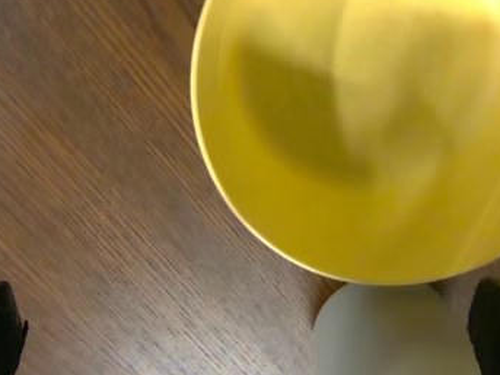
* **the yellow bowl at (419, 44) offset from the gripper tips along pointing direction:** 95 mm.
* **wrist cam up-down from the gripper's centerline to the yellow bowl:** Up by 28 mm.
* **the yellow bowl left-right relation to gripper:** Right.
